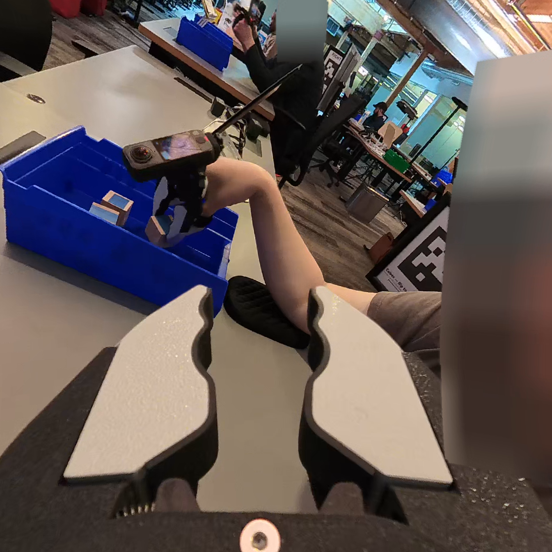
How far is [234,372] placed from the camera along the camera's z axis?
46.8 centimetres

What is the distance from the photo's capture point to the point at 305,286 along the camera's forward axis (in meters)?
0.582

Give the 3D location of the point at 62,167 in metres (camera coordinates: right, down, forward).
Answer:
(-0.321, -0.156, 0.504)

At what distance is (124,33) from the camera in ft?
14.944

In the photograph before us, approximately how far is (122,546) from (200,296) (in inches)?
3.11

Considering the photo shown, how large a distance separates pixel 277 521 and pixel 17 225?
48.1cm

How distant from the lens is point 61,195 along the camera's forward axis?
21.04 inches

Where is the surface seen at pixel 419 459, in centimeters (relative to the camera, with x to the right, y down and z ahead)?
(2.8, 3.7, 6.3)

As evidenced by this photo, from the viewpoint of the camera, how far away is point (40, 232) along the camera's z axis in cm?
40.5

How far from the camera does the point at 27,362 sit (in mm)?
320

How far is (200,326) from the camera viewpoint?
0.100 metres

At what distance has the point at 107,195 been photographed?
54.1cm

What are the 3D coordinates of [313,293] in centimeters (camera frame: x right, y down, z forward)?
(1.4, 0.8, 12.1)

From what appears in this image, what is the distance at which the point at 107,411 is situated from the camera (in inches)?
2.73
